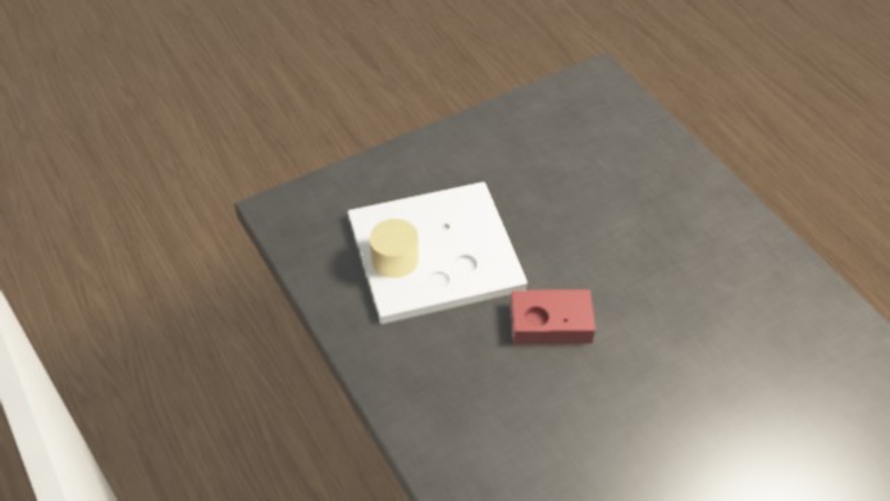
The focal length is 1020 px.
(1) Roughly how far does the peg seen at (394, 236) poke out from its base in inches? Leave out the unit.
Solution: 1.6
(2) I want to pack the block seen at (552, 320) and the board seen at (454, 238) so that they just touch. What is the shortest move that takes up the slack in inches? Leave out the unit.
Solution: 0.5
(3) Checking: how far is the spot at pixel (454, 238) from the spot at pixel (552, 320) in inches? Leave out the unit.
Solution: 6.4
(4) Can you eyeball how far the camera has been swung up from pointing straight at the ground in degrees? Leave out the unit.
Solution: 39
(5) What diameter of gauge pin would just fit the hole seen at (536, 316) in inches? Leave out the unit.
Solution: 1.1
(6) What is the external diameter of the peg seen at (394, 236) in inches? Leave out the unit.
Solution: 2.2
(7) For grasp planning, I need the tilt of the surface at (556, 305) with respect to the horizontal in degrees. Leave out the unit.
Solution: 0
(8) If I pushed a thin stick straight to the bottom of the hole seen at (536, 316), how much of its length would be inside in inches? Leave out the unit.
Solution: 0.5
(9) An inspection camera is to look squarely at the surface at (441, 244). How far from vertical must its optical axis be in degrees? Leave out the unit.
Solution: 0
